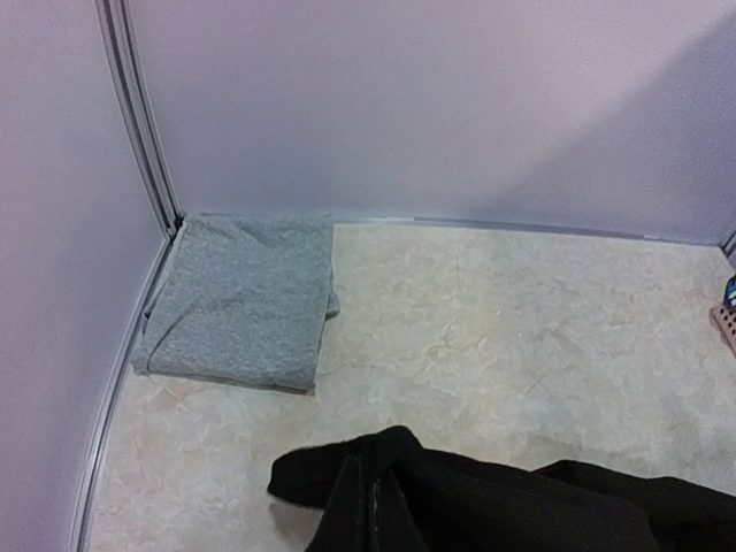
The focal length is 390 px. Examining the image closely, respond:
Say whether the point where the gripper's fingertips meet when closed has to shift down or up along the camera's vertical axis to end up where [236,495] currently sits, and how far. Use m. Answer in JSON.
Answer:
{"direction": "down", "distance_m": 0.170}

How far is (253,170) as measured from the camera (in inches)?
21.79

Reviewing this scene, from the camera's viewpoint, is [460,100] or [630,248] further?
[630,248]

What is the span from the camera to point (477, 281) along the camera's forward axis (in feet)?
1.746

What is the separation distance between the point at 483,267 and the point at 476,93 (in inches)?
9.60

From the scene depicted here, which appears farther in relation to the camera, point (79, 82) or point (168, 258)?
point (168, 258)

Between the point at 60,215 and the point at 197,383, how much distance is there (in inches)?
9.61

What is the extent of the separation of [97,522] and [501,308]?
0.553 m

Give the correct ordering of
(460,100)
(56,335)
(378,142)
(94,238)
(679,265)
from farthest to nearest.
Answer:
(679,265) → (378,142) → (460,100) → (94,238) → (56,335)

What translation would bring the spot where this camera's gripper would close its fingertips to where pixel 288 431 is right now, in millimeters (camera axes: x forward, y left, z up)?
(287, 81, -116)

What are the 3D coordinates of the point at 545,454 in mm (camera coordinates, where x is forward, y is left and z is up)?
(368, -199, -203)

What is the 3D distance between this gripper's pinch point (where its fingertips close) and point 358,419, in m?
0.320

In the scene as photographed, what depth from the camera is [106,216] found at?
427 mm

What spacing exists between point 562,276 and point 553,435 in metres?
0.257

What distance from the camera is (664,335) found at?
47.7cm

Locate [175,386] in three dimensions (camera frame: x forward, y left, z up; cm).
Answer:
(40.0, 21.8, -13.4)

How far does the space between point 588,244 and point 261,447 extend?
0.590 meters

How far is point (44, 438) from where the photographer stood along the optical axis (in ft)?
0.917

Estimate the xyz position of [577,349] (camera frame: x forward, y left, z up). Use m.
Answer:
(0.461, -0.282, -0.105)

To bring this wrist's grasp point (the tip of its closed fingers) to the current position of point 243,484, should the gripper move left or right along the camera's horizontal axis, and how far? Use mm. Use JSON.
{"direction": "left", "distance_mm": 122}

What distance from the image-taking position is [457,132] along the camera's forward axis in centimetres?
50.9

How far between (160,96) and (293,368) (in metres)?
0.403

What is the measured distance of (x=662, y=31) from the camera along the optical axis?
35.9 centimetres

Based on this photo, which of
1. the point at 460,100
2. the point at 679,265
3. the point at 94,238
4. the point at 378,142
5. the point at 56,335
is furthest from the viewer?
the point at 679,265

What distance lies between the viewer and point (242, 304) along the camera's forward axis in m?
0.456

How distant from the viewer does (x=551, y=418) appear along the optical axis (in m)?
0.397

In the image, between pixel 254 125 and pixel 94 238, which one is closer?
pixel 94 238
